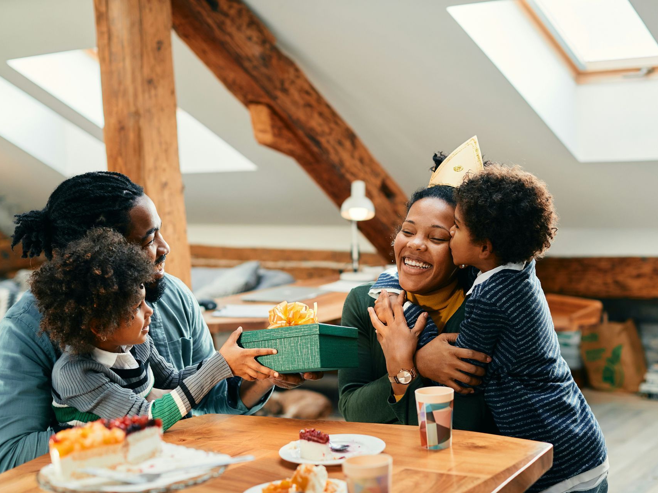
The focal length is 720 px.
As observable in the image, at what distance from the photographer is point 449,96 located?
11.8 ft

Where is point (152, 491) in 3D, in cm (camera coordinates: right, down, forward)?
(-25, 35, 103)

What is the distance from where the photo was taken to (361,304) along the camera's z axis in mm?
1895

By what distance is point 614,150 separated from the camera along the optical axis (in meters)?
3.63

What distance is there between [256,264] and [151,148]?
193 centimetres

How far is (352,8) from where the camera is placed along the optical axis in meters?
3.29

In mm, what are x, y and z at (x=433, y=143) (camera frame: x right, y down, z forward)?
(589, -582, 4044)

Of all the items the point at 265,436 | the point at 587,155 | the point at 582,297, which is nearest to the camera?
the point at 265,436

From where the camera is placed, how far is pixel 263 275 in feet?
16.1

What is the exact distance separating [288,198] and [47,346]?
144 inches

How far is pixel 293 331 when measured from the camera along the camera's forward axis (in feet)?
5.09

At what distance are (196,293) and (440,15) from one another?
251 centimetres

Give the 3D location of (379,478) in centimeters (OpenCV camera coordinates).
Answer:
(8, 35, 107)

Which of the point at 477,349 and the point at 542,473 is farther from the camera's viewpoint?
the point at 477,349

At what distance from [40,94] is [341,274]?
7.76 ft

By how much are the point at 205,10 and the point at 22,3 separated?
107 centimetres

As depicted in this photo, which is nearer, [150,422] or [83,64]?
[150,422]

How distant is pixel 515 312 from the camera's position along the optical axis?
60.8 inches

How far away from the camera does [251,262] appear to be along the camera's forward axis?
17.0ft

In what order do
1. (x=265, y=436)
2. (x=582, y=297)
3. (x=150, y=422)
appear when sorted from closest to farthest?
1. (x=150, y=422)
2. (x=265, y=436)
3. (x=582, y=297)

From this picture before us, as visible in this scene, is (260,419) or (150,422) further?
(260,419)

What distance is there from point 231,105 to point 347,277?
1289mm

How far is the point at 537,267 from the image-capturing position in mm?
4578
